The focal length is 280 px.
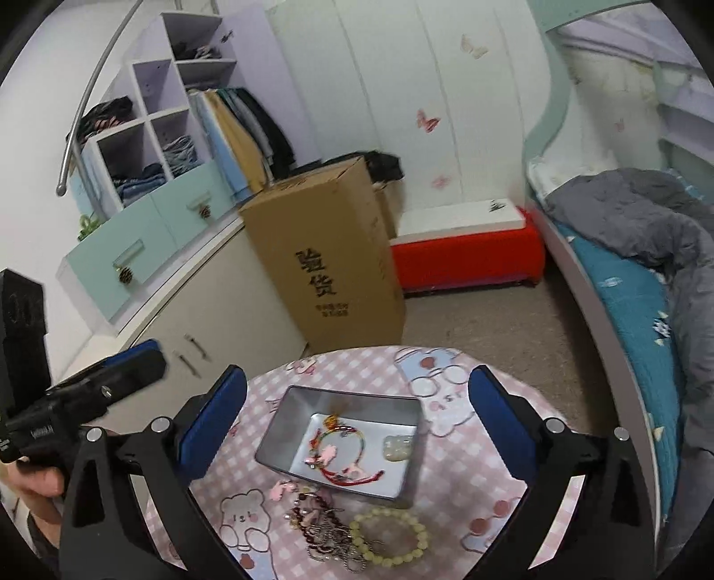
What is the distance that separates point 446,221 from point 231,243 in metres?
0.989

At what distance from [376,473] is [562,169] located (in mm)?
1564

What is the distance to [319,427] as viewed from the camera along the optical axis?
292 mm

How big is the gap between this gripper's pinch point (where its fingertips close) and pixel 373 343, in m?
1.114

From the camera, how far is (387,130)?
1.264 metres

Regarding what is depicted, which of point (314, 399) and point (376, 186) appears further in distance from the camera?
point (376, 186)

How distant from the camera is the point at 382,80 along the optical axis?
1087 mm

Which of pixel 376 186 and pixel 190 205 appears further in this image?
pixel 376 186

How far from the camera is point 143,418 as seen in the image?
524mm

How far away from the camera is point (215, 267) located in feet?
2.838

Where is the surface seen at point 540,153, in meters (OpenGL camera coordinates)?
(0.968, 0.724, -1.077)

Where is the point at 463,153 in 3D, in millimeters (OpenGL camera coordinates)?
(565, 722, -1239)

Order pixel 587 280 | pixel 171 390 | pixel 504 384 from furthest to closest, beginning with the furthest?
1. pixel 587 280
2. pixel 171 390
3. pixel 504 384

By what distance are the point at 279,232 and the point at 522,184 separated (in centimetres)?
128.2

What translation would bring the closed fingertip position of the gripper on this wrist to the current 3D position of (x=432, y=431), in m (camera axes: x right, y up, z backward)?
(0.078, -0.109, -0.122)

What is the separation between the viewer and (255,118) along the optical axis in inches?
42.56

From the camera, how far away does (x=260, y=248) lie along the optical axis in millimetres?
1027

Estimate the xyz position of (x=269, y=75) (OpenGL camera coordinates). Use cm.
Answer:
(-45.7, 113.8, -107.6)

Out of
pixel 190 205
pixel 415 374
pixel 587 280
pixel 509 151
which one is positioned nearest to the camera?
pixel 415 374

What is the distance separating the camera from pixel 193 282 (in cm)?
77.6

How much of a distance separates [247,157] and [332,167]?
15.35 inches

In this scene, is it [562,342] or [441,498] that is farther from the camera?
[562,342]

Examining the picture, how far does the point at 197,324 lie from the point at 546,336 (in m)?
1.374

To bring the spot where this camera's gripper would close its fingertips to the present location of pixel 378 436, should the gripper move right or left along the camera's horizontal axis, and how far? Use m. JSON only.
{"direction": "right", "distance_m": 0.023}

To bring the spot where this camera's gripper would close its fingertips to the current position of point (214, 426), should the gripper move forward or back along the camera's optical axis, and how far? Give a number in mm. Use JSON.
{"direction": "back", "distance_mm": 54}

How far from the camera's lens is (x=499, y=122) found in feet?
3.516

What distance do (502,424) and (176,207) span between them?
105.3 centimetres
